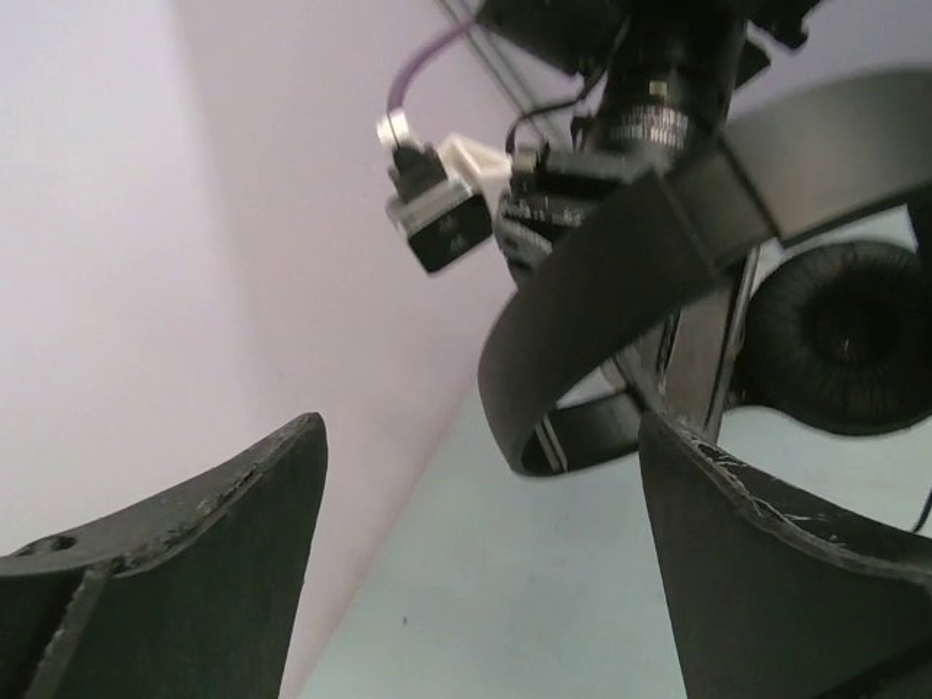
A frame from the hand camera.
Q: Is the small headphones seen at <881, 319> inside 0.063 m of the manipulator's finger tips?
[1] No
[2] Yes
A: 1
